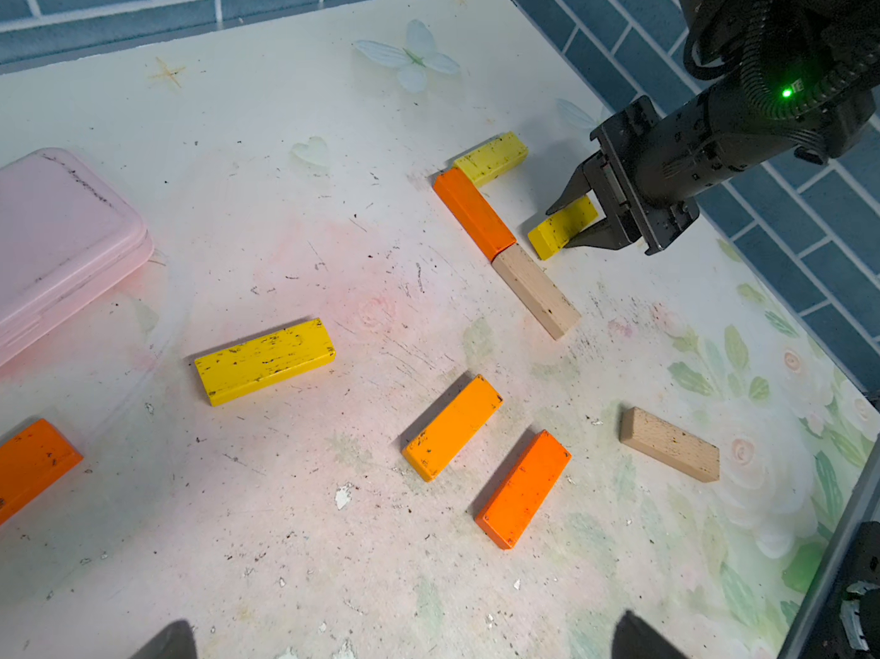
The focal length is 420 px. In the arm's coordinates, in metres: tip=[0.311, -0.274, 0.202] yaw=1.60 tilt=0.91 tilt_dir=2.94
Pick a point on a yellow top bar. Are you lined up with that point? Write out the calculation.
Yellow top bar: pixel (490, 159)
Going straight down, the gripper lands at: (316, 594)
Gap right in the image ≈ 0.135 m
Gap up in the image ≈ 0.357 m
Image right, in the arm's axes = (cos(yaw), sin(yaw)) = (cos(1.60), sin(1.60)) = (-0.029, 1.000)
Image up, in the arm's axes = (-sin(yaw), cos(yaw)) = (-1.000, -0.029)
Move = gap right × image right + gap up × image up = 0.135 × (-0.029, 1.000) + 0.357 × (-1.000, -0.029) = (-0.361, 0.125) m
New position = tip + move = (0.311, -0.274) + (-0.361, 0.125) = (-0.050, -0.149) m
Distance to move = √((-0.361)² + 0.125²) = 0.382 m
Lined up (within 0.02 m)? 0.382 ≥ 0.02, so no
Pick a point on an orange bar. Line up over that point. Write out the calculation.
Orange bar: pixel (474, 212)
Going straight down, the gripper lands at: (316, 594)
Gap right in the image ≈ 0.113 m
Gap up in the image ≈ 0.289 m
Image right, in the arm's axes = (cos(yaw), sin(yaw)) = (cos(1.60), sin(1.60)) = (-0.029, 1.000)
Image up, in the arm's axes = (-sin(yaw), cos(yaw)) = (-1.000, -0.029)
Move = gap right × image right + gap up × image up = 0.113 × (-0.029, 1.000) + 0.289 × (-1.000, -0.029) = (-0.292, 0.105) m
New position = tip + move = (0.311, -0.274) + (-0.292, 0.105) = (0.019, -0.169) m
Distance to move = √((-0.292)² + 0.105²) = 0.310 m
Lined up before the move (within 0.02 m)? 0.310 ≥ 0.02, so no
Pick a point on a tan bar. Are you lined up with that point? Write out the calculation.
Tan bar: pixel (535, 290)
Going straight down, the gripper lands at: (316, 594)
Gap right in the image ≈ 0.169 m
Gap up in the image ≈ 0.223 m
Image right, in the arm's axes = (cos(yaw), sin(yaw)) = (cos(1.60), sin(1.60)) = (-0.029, 1.000)
Image up, in the arm's axes = (-sin(yaw), cos(yaw)) = (-1.000, -0.029)
Move = gap right × image right + gap up × image up = 0.169 × (-0.029, 1.000) + 0.223 × (-1.000, -0.029) = (-0.228, 0.163) m
New position = tip + move = (0.311, -0.274) + (-0.228, 0.163) = (0.083, -0.111) m
Distance to move = √((-0.228)² + 0.163²) = 0.280 m
Lined up (within 0.02 m)? 0.280 ≥ 0.02, so no
